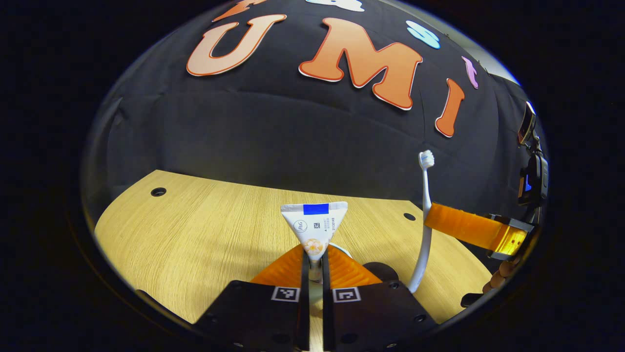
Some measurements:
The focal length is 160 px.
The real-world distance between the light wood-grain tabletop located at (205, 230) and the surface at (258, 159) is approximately twenty-nine centimetres.
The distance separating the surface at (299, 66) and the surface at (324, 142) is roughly twenty-eight centimetres.
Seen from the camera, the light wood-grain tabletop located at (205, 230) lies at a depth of twenty-eight centimetres.
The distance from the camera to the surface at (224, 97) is thirty-five centimetres.
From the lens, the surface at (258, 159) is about forty-eight centimetres away.
